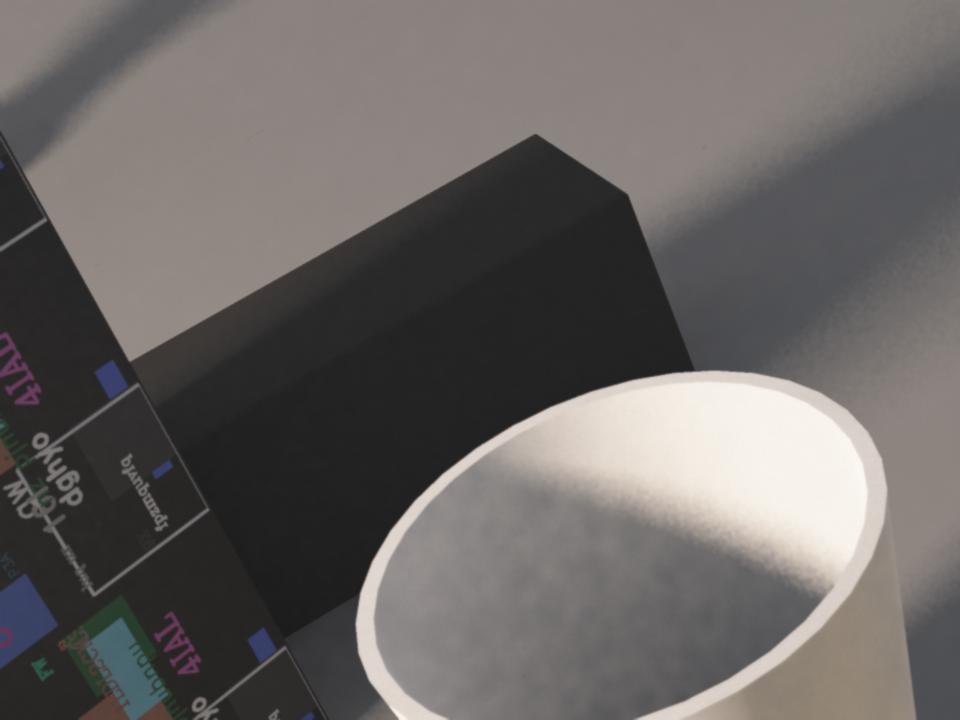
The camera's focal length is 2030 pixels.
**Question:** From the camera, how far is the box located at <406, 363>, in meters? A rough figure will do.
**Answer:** Close to 0.46 m.

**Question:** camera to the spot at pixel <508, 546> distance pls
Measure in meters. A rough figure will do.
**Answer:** The camera is 0.35 m from the spot at pixel <508, 546>.

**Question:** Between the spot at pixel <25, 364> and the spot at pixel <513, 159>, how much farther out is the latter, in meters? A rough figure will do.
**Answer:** Just about 0.12 m.

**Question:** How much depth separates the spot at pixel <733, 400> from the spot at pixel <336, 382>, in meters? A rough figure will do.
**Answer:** I'd say 0.11 m.

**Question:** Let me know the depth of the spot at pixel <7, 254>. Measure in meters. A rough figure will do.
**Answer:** The depth is 0.37 m.

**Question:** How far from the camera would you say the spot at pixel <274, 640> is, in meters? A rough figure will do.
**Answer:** Roughly 0.42 m from the viewpoint.

